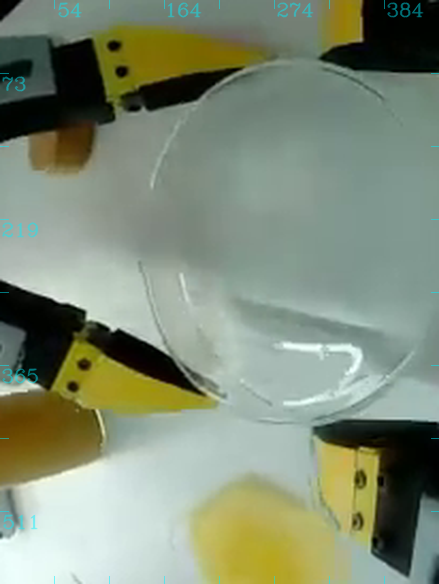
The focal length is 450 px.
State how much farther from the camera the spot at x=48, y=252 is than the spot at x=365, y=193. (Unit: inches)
7.5 in
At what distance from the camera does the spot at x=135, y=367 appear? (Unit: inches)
6.1 in
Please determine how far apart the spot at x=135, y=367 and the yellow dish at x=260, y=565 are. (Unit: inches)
5.8 in
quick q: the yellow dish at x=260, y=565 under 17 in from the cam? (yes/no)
yes
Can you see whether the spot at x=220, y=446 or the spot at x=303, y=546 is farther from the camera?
the spot at x=220, y=446
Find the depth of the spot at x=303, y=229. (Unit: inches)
6.6 in
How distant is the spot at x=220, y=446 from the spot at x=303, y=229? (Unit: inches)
4.8 in
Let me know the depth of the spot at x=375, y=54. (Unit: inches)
3.6 in
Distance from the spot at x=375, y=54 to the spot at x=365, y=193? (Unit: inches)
2.4 in
